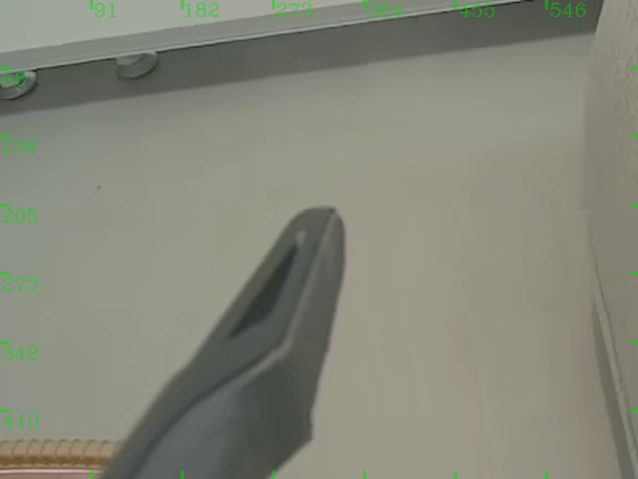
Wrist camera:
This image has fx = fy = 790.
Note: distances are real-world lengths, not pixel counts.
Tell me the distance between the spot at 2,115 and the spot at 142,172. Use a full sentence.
In the real scene, the spot at 2,115 and the spot at 142,172 are separated by 17.4 cm, point to point.
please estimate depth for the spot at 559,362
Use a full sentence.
Relative to the camera, the spot at 559,362 sits at a depth of 46.6 cm.
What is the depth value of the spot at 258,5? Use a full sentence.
The camera depth at the spot at 258,5 is 61.2 cm.
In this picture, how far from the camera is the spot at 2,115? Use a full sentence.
Seen from the camera, the spot at 2,115 lies at a depth of 74.6 cm.
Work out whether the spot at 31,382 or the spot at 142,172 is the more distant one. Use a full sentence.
Comparing the spot at 31,382 with the spot at 142,172, the object at greater depth is the spot at 142,172.
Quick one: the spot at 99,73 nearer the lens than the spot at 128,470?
no
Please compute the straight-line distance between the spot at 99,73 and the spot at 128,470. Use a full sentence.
Between the spot at 99,73 and the spot at 128,470, the distance is 72.2 cm.
